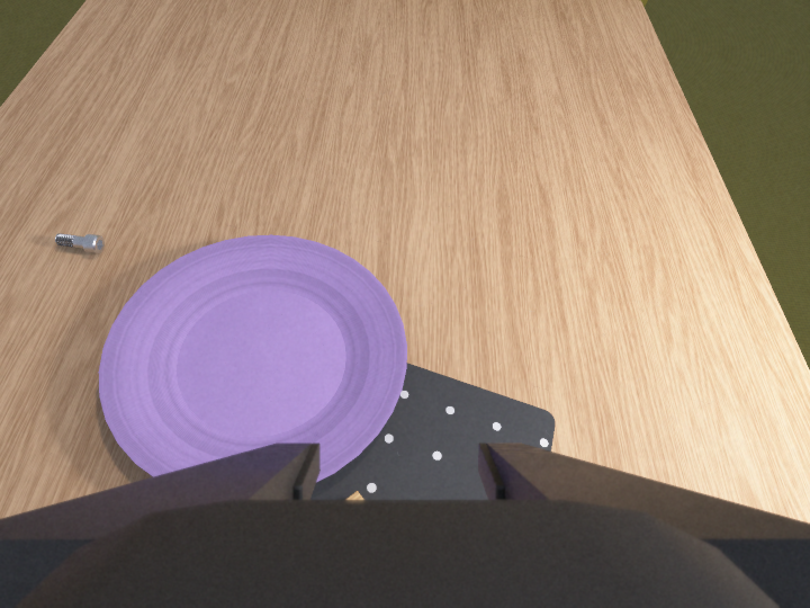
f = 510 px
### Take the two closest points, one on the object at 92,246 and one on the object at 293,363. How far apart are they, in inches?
around 3 inches

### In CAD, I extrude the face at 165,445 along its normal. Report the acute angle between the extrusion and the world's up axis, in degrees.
around 23 degrees

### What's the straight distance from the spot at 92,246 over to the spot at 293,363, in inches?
around 9 inches

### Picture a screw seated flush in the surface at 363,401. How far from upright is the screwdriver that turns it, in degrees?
around 23 degrees

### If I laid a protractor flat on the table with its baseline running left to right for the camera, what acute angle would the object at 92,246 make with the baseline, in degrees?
around 5 degrees

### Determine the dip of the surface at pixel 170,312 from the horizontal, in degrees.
around 22 degrees

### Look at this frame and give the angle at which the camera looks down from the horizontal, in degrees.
around 55 degrees

